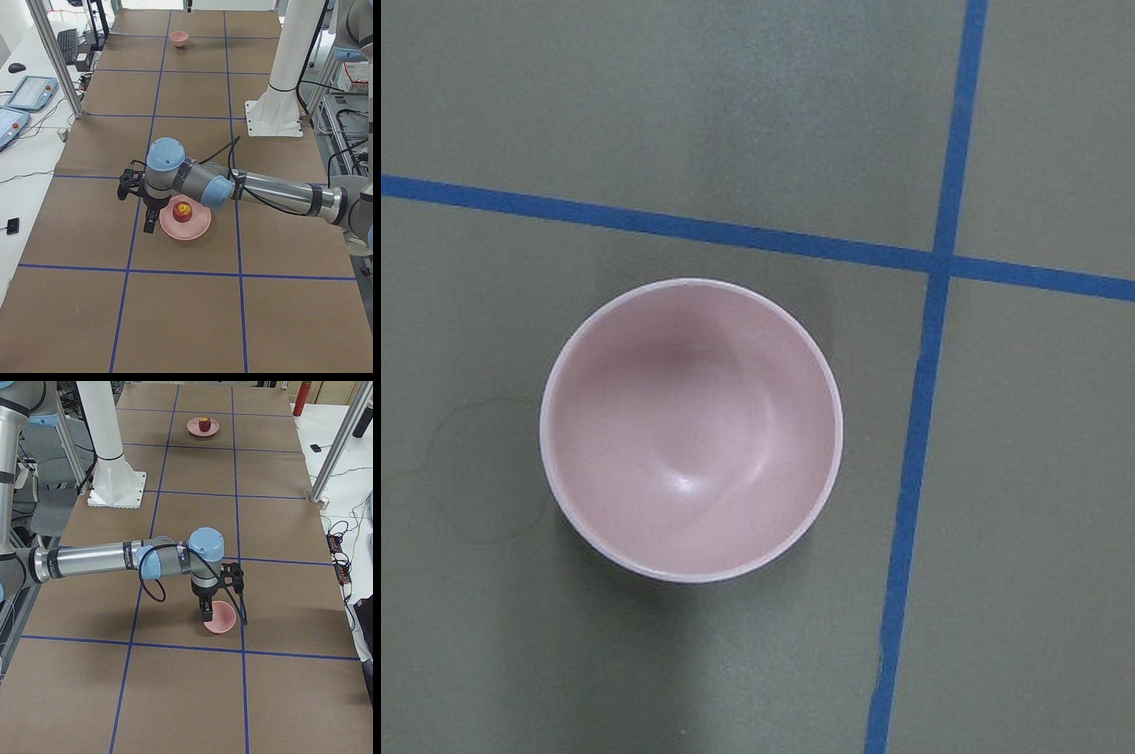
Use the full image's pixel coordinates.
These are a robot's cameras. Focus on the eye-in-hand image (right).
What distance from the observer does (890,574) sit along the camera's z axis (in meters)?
0.351

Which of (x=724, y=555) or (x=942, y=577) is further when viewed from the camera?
(x=942, y=577)

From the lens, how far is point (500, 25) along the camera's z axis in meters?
0.347

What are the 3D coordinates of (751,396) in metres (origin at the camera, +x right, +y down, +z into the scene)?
(-0.003, 0.009, 0.348)

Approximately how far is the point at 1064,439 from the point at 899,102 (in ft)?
0.592

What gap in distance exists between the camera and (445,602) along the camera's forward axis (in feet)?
1.129

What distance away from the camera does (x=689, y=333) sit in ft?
1.107

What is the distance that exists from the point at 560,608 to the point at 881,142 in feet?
0.896

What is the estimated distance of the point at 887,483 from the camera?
352 millimetres

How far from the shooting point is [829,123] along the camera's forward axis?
351mm

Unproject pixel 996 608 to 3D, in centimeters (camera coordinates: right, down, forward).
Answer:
(11.4, 11.1, 35.1)

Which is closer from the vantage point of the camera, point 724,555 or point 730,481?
point 724,555

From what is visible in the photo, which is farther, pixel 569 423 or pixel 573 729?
pixel 573 729

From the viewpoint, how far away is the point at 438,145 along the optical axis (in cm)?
34.6

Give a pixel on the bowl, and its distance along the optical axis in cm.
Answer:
(687, 432), 34.7 cm

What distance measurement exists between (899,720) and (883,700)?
1.2 centimetres

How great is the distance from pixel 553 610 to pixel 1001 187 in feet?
0.974

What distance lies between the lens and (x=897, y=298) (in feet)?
1.155
